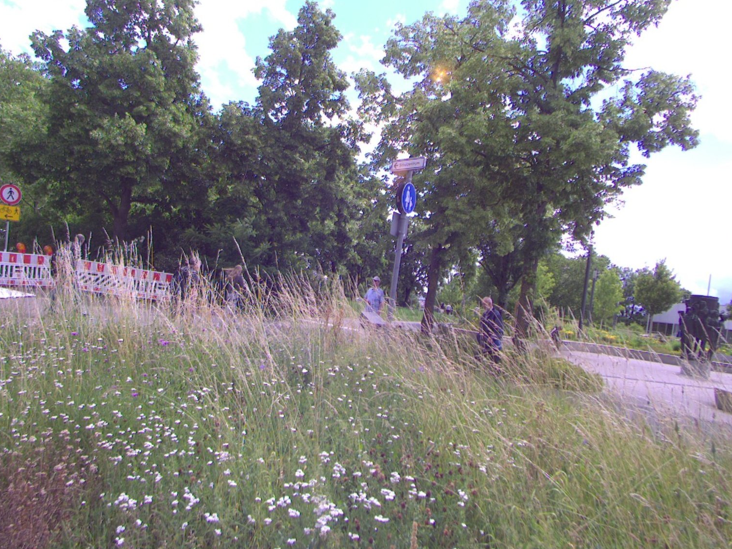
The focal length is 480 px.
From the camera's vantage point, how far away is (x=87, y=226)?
1786 centimetres

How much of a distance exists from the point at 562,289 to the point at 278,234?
6604 centimetres

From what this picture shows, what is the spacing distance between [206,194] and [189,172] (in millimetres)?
1002

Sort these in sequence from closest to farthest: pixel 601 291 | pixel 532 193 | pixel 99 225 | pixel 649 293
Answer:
pixel 532 193 < pixel 99 225 < pixel 649 293 < pixel 601 291

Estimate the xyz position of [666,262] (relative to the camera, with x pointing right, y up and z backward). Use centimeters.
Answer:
(1983, 77, -3335)

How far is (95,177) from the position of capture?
1524 centimetres

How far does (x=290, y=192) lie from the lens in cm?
1858

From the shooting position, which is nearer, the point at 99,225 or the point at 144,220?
the point at 144,220

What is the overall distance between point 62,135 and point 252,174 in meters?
6.34

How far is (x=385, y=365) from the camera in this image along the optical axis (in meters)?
5.82

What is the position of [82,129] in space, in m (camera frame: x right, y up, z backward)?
(-9.29, 4.56, -15.12)

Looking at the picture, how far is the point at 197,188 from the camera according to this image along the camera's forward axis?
16975 millimetres

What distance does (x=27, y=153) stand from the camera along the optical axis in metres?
15.0

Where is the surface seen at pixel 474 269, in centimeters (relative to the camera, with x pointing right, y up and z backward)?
(395, 15, -1804)

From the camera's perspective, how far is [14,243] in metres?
17.8

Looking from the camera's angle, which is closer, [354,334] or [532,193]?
[354,334]

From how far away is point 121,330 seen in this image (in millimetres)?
4925

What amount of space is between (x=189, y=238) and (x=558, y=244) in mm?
13479

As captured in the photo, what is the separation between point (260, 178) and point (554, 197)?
1011cm

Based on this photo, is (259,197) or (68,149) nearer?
(68,149)

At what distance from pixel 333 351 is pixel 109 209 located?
20.8m

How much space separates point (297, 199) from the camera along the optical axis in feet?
61.6

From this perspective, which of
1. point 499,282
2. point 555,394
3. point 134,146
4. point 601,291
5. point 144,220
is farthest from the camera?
point 601,291
